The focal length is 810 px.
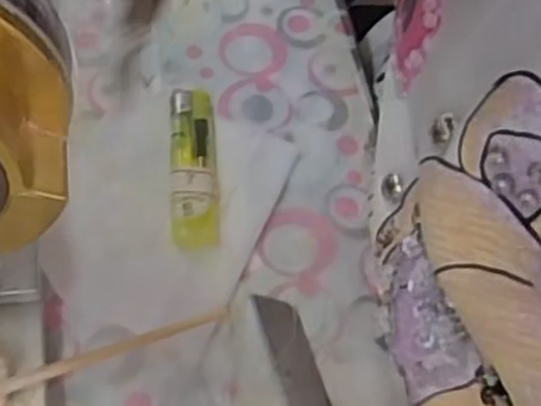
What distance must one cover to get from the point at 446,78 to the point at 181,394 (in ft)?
0.525

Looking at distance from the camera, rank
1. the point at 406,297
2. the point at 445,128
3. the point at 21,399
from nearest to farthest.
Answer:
the point at 445,128 → the point at 21,399 → the point at 406,297

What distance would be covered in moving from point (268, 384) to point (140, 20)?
197mm

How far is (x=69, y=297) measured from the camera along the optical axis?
1.114 feet

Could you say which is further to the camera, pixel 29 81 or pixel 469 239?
pixel 469 239

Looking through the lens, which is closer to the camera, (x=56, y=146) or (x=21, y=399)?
(x=56, y=146)

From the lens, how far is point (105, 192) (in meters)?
0.365

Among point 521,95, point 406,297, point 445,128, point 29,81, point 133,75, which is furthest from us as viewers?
point 133,75

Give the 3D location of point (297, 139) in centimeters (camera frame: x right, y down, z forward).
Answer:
(1.3, -3.0, 38.9)

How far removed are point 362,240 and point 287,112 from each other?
0.243 ft

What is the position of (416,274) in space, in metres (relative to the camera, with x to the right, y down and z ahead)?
(0.056, 0.028, 0.324)

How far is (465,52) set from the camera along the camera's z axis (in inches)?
10.20

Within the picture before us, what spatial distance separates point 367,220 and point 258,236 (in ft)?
0.161

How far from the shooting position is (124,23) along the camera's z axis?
41.2 cm

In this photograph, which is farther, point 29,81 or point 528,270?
point 528,270

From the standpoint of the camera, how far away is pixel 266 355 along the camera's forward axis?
1.104ft

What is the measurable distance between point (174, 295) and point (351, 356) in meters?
0.077

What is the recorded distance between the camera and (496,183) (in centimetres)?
25.7

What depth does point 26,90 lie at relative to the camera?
20.5cm

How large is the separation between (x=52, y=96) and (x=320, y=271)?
0.177 metres

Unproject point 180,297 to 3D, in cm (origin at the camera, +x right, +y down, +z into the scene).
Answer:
(-3.8, 3.9, 33.9)

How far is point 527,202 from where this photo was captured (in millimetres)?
255

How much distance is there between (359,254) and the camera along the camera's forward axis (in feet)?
1.197
